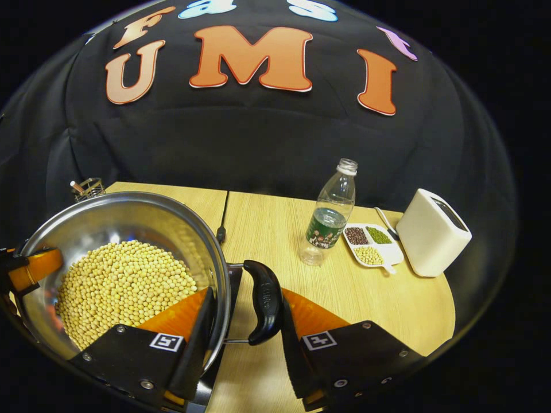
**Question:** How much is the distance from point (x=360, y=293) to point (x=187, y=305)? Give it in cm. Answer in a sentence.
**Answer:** Going straight from point (x=360, y=293) to point (x=187, y=305) covers 32cm.

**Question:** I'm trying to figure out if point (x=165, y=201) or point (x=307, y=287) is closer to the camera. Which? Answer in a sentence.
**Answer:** Between point (x=165, y=201) and point (x=307, y=287), the one more in the foreground is point (x=165, y=201).

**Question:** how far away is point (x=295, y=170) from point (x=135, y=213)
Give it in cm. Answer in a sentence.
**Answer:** The straight-line distance between point (x=135, y=213) and point (x=295, y=170) is 50cm.

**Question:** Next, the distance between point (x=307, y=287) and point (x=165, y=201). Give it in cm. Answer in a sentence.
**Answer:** The 3D distance between point (x=307, y=287) and point (x=165, y=201) comes to 27cm.

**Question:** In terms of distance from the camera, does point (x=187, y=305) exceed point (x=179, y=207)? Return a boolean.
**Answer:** False

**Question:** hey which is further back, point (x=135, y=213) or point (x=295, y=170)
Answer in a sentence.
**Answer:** As for point (x=135, y=213) and point (x=295, y=170), the farther away is point (x=295, y=170).

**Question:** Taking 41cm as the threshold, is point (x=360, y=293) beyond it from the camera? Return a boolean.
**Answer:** False

